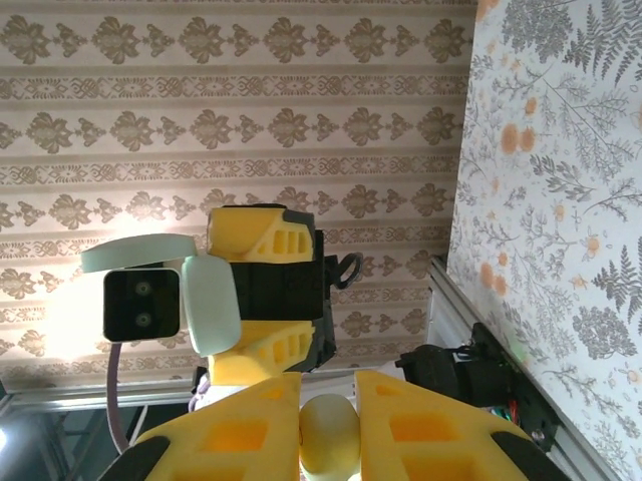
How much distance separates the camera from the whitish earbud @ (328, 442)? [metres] Estimated at 0.079 metres.
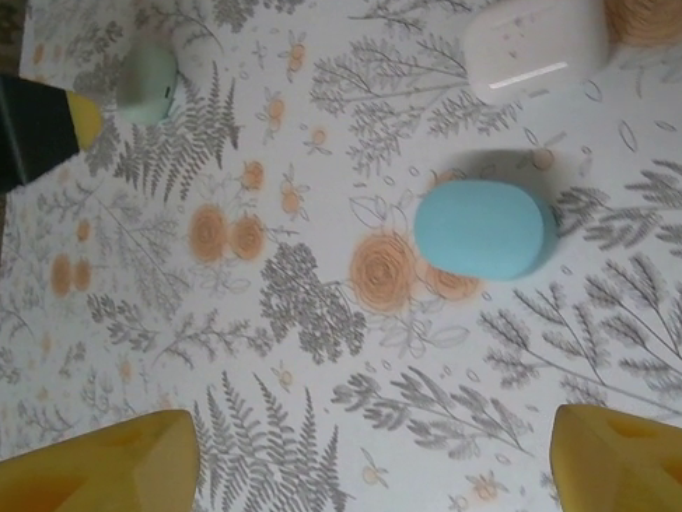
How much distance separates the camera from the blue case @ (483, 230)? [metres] Estimated at 0.219 metres.
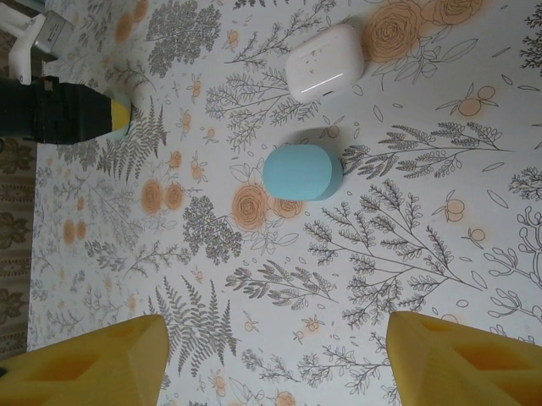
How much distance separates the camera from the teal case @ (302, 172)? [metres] Estimated at 0.233 metres.
